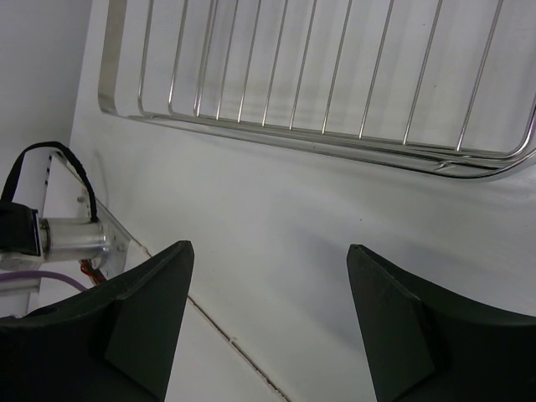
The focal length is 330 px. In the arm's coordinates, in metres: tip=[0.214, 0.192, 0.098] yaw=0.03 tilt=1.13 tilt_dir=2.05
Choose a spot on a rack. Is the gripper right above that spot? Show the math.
Rack: pixel (233, 69)
Where the gripper would land: (374, 246)
Offset right in the image ≈ -0.140 m
Offset up in the image ≈ 0.177 m
Image right, in the arm's axes = (cos(yaw), sin(yaw)) = (cos(0.03), sin(0.03)) = (1.000, 0.030)
Image up, in the arm's axes = (-sin(yaw), cos(yaw)) = (-0.030, 1.000)
Move = offset right · image right + offset up · image up = -0.140 · (1.000, 0.030) + 0.177 · (-0.030, 1.000) = (-0.145, 0.173) m
New position = tip + move = (0.214, 0.192) + (-0.145, 0.173) = (0.069, 0.365) m
Distance to move = √((-0.145)² + 0.173²) = 0.226 m
Lined up (within 0.02 m)? 0.226 ≥ 0.02, so no
